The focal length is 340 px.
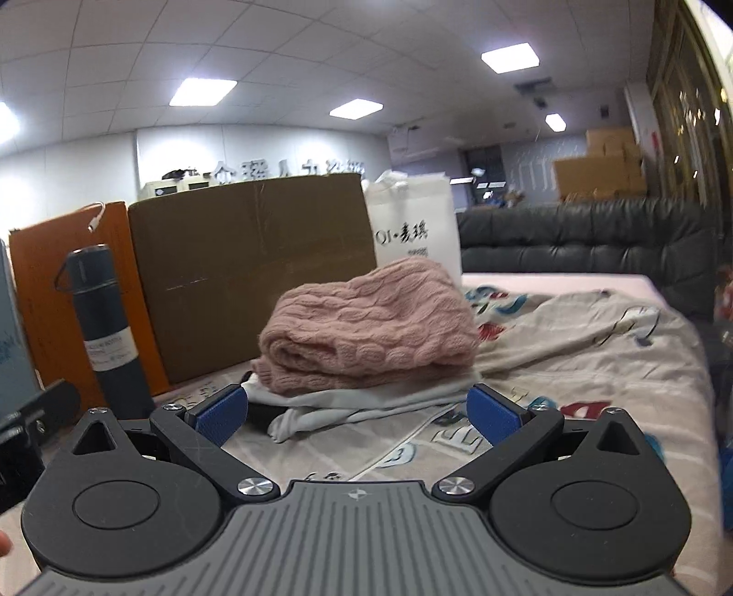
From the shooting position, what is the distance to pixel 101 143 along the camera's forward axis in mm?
2738

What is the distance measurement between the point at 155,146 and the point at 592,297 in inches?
171.08

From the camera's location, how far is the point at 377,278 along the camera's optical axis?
37.5 cm

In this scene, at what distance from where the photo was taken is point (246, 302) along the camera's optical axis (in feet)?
1.689

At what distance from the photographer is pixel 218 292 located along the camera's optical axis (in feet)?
1.599

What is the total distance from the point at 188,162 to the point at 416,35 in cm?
293.2

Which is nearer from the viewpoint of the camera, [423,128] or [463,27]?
[463,27]

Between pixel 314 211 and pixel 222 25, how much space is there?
2448 millimetres

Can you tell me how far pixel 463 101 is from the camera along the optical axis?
4.215m

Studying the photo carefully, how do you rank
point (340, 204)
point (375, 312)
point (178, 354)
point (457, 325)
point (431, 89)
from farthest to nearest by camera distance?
point (431, 89), point (340, 204), point (178, 354), point (375, 312), point (457, 325)

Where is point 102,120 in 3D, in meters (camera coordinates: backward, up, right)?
(-2.435, 1.941, -2.680)

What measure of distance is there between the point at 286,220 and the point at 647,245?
1474 millimetres

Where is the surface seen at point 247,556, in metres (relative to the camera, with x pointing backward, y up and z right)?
(-0.039, -0.038, -0.016)

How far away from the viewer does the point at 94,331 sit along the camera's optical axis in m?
0.312

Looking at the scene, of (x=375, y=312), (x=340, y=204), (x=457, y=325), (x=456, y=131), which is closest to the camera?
(x=457, y=325)

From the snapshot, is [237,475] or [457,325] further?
[457,325]

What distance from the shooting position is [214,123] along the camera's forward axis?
12.111ft

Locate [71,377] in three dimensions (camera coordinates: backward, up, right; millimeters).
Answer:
(-335, -98, -389)

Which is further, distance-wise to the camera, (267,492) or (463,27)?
(463,27)

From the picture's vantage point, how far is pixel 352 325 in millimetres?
325

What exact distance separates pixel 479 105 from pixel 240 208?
17.153ft

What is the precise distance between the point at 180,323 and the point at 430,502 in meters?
0.485

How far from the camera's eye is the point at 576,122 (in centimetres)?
446.6
